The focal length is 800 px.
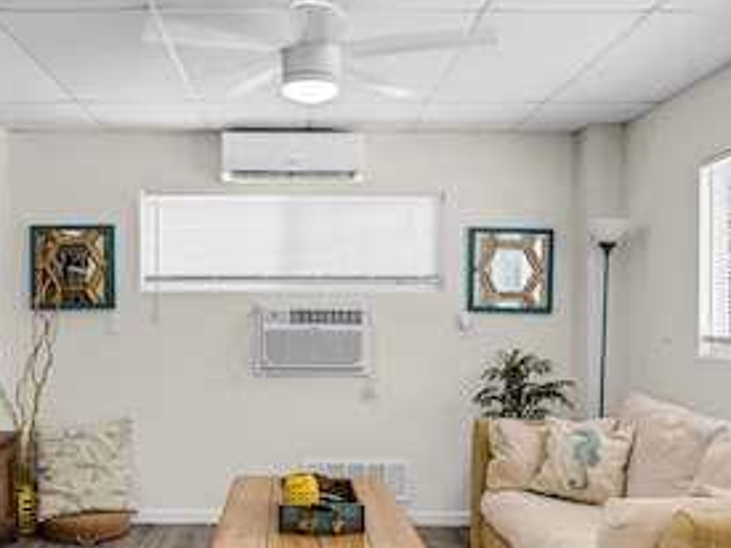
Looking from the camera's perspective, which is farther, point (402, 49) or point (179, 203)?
point (179, 203)

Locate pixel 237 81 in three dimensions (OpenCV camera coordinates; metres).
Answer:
(-0.63, -0.94, 3.94)

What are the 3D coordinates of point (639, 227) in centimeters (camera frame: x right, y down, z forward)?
(158, -26, 481)

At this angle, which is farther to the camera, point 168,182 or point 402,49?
point 168,182

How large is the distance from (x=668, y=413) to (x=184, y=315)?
2.84 m

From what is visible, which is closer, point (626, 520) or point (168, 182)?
point (626, 520)

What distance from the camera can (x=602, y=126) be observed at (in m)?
5.03

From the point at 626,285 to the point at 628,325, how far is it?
24cm

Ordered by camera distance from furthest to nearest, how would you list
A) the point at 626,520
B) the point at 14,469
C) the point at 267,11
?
1. the point at 14,469
2. the point at 267,11
3. the point at 626,520

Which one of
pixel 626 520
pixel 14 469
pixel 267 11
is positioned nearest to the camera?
pixel 626 520

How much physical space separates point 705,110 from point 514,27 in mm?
1331

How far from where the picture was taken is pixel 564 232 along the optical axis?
521cm

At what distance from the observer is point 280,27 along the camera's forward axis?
323cm

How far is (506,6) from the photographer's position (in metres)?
3.11

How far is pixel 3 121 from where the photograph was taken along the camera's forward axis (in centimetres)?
472

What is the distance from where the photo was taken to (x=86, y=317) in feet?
16.3

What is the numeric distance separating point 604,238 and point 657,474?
152 cm

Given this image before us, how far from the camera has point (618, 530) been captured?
2414mm

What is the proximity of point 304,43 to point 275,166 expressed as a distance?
1.68 metres

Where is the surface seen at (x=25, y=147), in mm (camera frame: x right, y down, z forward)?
(-2172, -799, 5008)

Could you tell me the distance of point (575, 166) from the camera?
5220 millimetres

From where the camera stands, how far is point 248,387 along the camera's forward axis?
16.5 feet

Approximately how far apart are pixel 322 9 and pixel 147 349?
8.97 feet
